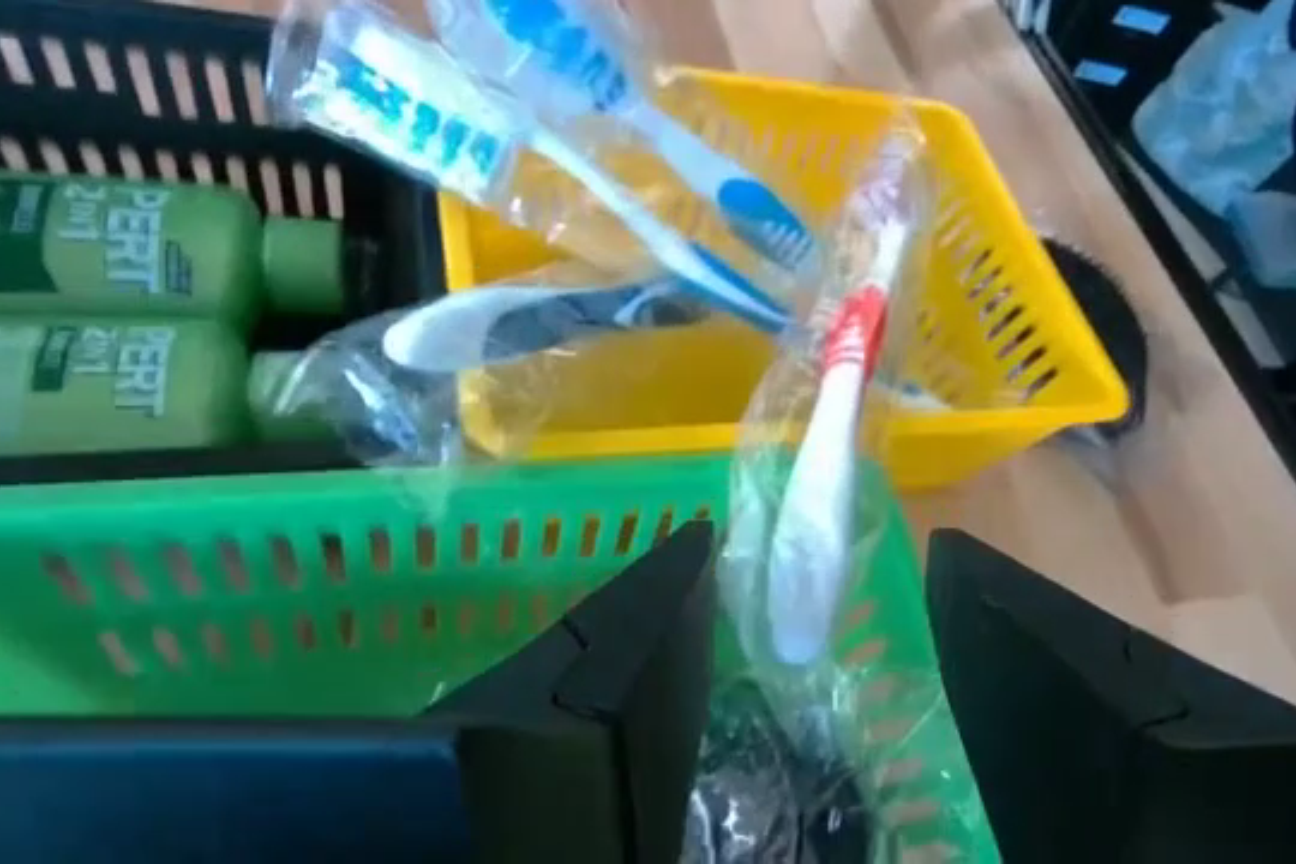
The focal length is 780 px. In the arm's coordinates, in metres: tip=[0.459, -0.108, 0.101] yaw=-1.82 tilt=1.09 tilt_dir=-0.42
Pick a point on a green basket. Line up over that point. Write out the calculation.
Green basket: at (270, 577)
Where the gripper would land: (805, 600)
Gap right in the image ≈ -0.080 m
Gap up in the image ≈ 0.007 m
Image right, in the arm's axes = (cos(yaw), sin(yaw)) = (cos(-1.82), sin(-1.82)) = (-0.247, -0.969)
Image up, in the arm's axes = (-sin(yaw), cos(yaw)) = (0.969, -0.247)
Move = gap right × image right + gap up × image up = -0.080 × (-0.247, -0.969) + 0.007 × (0.969, -0.247) = (0.027, 0.076) m
New position = tip + move = (0.459, -0.108) + (0.027, 0.076) = (0.486, -0.032) m
Distance to move = √(0.027² + 0.076²) = 0.081 m
Lined up before the move (within 0.02 m)? 0.081 ≥ 0.02, so no
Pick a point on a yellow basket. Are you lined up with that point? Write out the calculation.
Yellow basket: at (1014, 337)
Where the gripper would land: (805, 600)
Gap right in the image ≈ 0.074 m
Gap up in the image ≈ 0.106 m
Image right, in the arm's axes = (cos(yaw), sin(yaw)) = (cos(-1.82), sin(-1.82)) = (-0.247, -0.969)
Image up, in the arm's axes = (-sin(yaw), cos(yaw)) = (0.969, -0.247)
Move = gap right × image right + gap up × image up = 0.074 × (-0.247, -0.969) + 0.106 × (0.969, -0.247) = (0.084, -0.098) m
New position = tip + move = (0.459, -0.108) + (0.084, -0.098) = (0.543, -0.206) m
Distance to move = √(0.084² + (-0.098)²) = 0.129 m
Lined up (within 0.02 m)? 0.129 ≥ 0.02, so no
